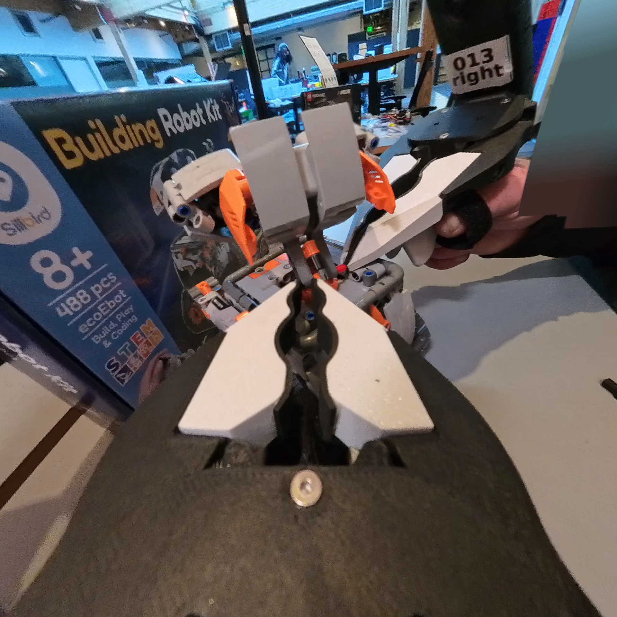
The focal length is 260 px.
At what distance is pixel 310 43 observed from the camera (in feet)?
5.274

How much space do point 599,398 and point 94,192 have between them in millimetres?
377

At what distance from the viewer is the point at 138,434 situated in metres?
0.062

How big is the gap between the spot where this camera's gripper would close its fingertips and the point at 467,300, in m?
0.226

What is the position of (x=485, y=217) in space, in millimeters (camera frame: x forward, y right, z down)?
(168, 115, -59)

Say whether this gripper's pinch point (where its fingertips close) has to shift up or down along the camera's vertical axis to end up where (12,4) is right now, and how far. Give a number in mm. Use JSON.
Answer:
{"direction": "up", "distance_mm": 5037}

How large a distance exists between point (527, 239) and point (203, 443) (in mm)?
284

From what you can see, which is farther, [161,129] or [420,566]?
[161,129]

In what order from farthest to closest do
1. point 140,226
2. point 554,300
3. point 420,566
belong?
point 554,300 > point 140,226 > point 420,566

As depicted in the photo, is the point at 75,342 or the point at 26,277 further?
the point at 75,342

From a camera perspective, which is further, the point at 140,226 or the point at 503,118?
the point at 140,226

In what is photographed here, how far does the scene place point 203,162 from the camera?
0.126m

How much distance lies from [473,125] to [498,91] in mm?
36

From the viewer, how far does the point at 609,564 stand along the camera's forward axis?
134 millimetres

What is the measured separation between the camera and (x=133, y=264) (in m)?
0.187

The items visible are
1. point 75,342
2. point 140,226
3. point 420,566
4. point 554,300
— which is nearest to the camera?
point 420,566

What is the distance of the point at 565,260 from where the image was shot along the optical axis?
31.5cm

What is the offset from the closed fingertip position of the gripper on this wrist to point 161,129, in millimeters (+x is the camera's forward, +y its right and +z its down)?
(54, -117, -126)

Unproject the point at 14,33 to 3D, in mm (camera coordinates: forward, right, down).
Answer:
(4422, -5015, -4691)

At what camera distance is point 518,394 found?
20.6cm

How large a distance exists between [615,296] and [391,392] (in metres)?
0.333

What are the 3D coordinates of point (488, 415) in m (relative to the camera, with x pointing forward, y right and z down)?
(0.197, 0.137, 0.081)

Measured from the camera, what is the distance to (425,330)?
0.206 m

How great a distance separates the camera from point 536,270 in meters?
0.310

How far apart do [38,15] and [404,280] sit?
8303mm

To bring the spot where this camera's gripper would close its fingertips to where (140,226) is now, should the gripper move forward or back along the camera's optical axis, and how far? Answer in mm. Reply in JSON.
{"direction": "forward", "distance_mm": 39}

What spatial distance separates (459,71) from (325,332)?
0.209m
